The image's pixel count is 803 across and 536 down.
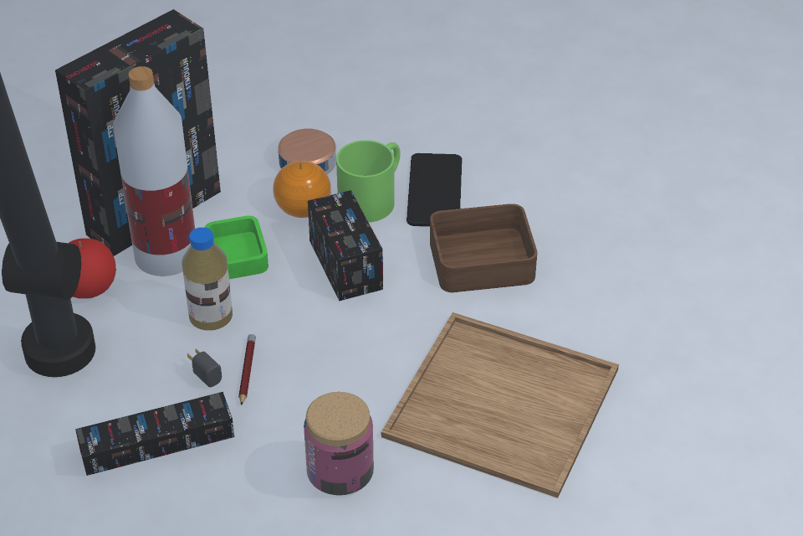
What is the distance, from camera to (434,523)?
184.3 centimetres

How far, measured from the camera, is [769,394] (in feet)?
6.530

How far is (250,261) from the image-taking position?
2131mm

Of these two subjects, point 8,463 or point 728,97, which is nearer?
point 8,463

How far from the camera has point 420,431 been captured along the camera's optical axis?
1.941 meters

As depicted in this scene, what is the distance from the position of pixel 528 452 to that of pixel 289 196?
0.525 meters

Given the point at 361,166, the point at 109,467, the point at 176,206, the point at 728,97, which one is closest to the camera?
the point at 109,467

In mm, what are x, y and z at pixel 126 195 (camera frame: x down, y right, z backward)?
(-96, -364, -2071)

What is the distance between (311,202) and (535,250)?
313 millimetres

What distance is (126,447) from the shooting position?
188.4cm

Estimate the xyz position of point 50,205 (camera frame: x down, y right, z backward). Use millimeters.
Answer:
(-90, -506, -2254)

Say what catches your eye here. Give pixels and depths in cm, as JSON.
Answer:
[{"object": "box", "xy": [102, 100], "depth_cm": 200.8}, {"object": "jar", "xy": [339, 443], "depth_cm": 180.5}]

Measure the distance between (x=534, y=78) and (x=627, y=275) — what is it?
0.463 m

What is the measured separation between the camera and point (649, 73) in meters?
2.485

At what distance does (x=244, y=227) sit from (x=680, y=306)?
0.614 metres

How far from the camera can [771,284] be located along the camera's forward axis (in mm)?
2136

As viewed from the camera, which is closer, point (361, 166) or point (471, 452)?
point (471, 452)

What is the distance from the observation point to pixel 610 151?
2344mm
